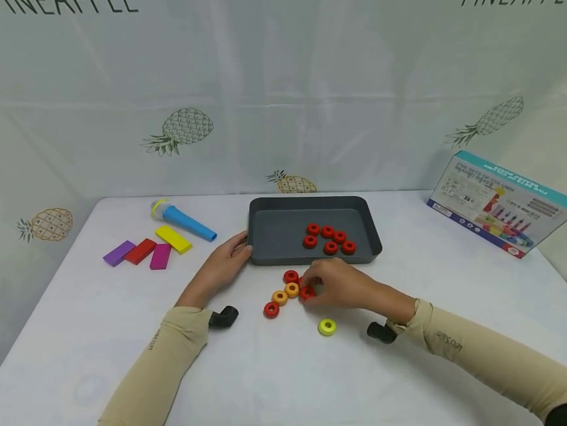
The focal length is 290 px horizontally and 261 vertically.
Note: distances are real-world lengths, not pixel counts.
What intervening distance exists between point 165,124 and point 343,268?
1.412ft

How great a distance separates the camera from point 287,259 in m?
0.610

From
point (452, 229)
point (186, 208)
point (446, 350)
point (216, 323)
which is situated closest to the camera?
point (446, 350)

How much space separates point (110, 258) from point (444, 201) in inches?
29.15

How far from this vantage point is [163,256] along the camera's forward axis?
0.599 meters

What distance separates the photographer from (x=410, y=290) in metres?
0.568

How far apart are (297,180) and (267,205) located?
0.327 feet

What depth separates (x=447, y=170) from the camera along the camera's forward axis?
0.635 metres

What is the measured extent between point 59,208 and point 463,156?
2.947 ft

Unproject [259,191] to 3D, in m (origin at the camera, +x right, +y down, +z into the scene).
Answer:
(-0.059, -0.060, 0.740)

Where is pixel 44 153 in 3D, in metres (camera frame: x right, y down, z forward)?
(-0.482, -0.134, 0.590)

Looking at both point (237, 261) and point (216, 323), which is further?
point (237, 261)

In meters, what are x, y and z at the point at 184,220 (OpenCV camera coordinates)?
(-0.218, 0.019, 0.645)

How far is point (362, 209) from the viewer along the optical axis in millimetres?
673

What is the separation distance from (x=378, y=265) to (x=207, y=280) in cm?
34.3

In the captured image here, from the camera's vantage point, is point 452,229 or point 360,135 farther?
point 452,229

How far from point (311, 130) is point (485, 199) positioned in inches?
15.06

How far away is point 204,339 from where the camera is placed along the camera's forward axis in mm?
459

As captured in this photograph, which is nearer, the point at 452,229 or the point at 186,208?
the point at 452,229

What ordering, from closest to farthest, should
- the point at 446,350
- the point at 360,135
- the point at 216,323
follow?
the point at 446,350 < the point at 216,323 < the point at 360,135

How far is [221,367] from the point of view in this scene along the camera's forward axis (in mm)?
459

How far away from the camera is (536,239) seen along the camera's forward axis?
562 mm

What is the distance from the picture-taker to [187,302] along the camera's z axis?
0.469 metres
